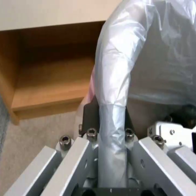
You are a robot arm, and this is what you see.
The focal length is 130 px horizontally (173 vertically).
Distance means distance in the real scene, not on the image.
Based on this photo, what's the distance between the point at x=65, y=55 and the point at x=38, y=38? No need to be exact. About 150 mm, straight-line.
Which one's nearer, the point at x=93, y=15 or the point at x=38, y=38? The point at x=93, y=15, by the look of it.
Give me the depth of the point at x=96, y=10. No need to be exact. About 312 mm.
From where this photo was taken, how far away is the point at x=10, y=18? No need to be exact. Approximately 274 mm.
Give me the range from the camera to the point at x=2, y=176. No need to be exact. It's 390 mm away.
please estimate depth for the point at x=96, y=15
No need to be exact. Depth: 318 mm.
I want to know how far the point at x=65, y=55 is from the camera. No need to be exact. Close to 618 mm.
